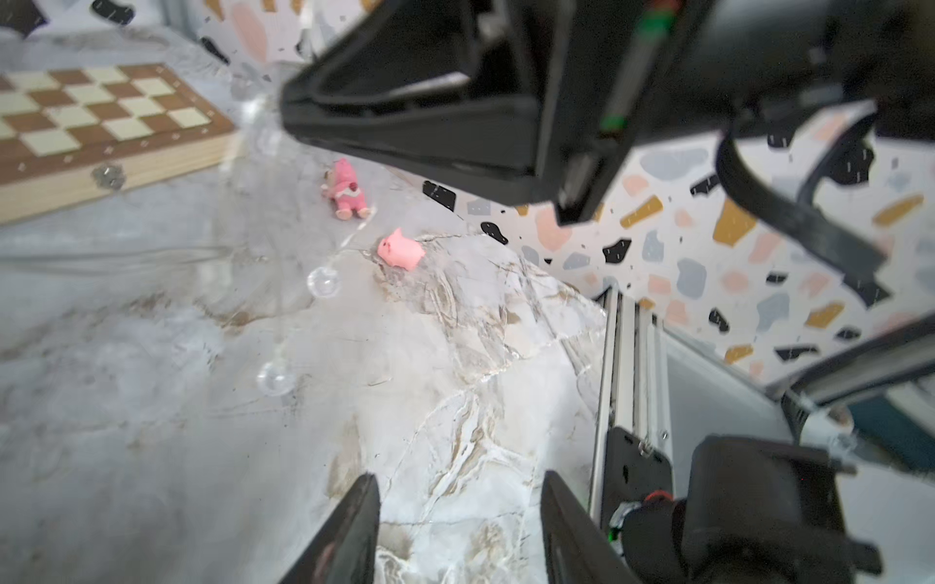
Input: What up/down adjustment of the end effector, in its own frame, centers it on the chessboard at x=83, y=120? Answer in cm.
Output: up: 9.3 centimeters
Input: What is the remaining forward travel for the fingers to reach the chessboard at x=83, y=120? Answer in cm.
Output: 24.2 centimeters
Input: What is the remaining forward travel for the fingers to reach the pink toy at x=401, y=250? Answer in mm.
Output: 265 millimeters
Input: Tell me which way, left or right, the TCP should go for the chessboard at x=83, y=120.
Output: left
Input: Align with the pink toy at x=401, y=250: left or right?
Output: left
